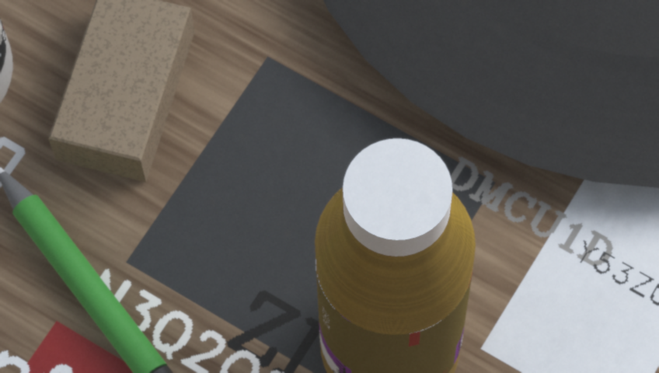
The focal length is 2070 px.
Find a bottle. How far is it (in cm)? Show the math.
Location: (394, 264)
Endpoints: (315, 255), (474, 255)
Apparent span = 474 - 315 = 159 px
Real span ≈ 4.6 cm
Depth = focal length * real span / apparent span = 2070 * 4.6 / 159 = 59.9 cm
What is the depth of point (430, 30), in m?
0.729
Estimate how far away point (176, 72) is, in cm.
72.7
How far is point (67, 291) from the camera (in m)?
0.708
